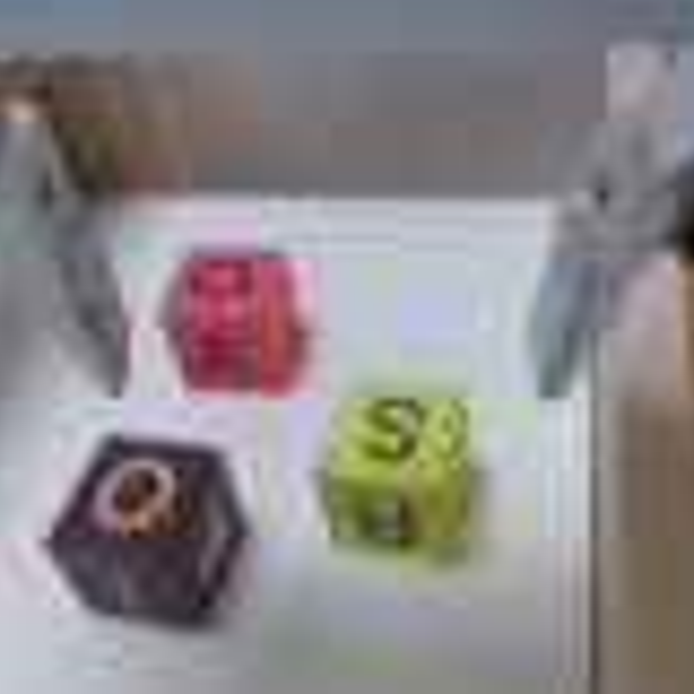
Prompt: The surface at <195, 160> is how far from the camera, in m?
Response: approximately 0.404 m

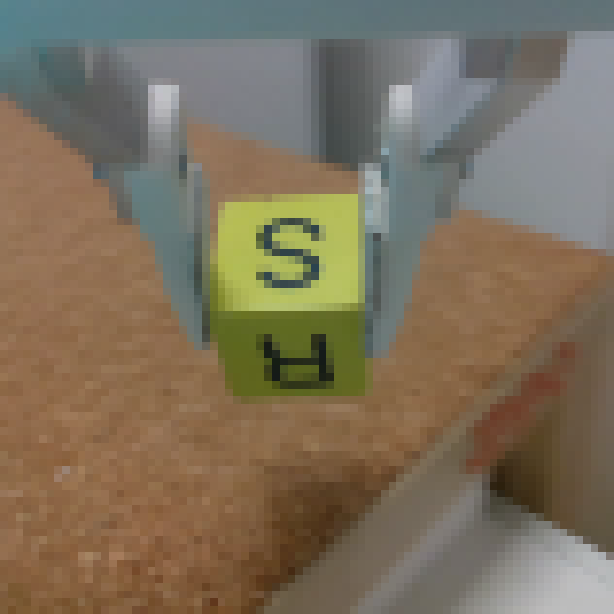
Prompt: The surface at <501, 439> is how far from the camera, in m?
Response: approximately 0.312 m

